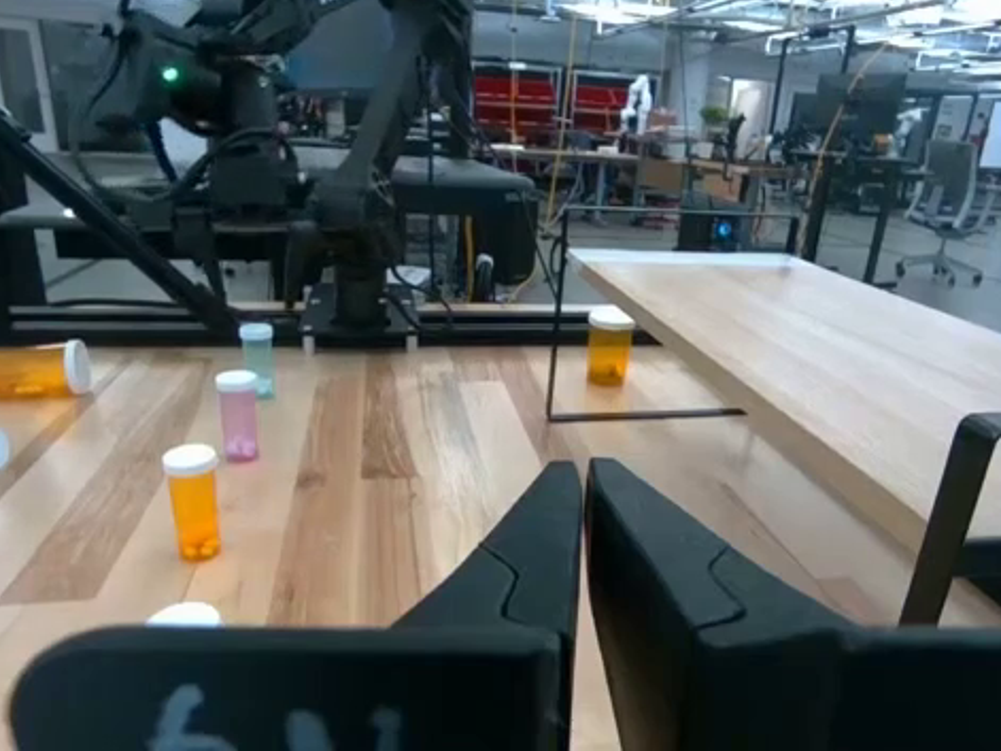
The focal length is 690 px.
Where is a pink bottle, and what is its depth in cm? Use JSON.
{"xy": [239, 381], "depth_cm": 47.1}
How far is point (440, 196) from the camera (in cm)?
113.5
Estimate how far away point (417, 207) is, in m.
1.116
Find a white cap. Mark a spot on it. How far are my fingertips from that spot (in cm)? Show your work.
Where the fingertips would meet: at (586, 489), depth: about 10.9 cm
White cap: at (192, 460), depth: about 36.6 cm
Forward = object depth - fingertip depth = 36.6 - 10.9 = 25.7 cm
Right of the fingertips: about -18.5 cm
Down from the fingertips: about 2.9 cm
Straight-line distance = sqrt(forward^2 + right^2 + down^2) = sqrt(25.7^2 + (-18.5)^2 + 2.9^2) = 31.8 cm
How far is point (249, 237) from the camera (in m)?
0.601
